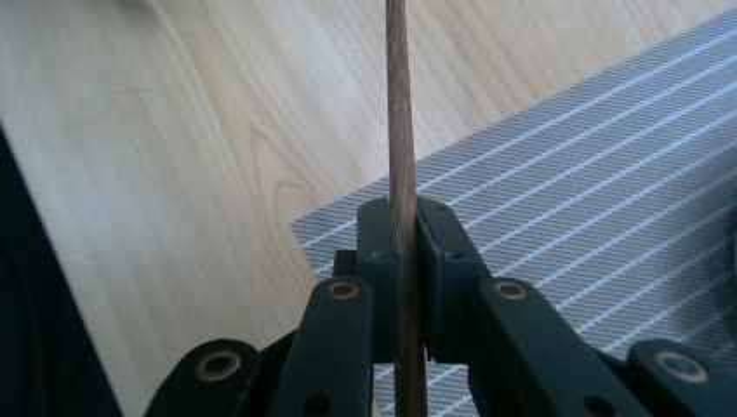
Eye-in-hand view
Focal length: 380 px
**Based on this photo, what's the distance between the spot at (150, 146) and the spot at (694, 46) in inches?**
11.2

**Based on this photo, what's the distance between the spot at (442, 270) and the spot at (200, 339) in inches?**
4.9

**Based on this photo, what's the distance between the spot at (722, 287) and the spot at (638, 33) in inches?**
5.3

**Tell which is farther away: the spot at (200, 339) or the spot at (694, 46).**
spot at (694, 46)

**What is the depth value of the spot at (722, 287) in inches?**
6.9

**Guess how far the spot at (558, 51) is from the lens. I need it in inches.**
7.8

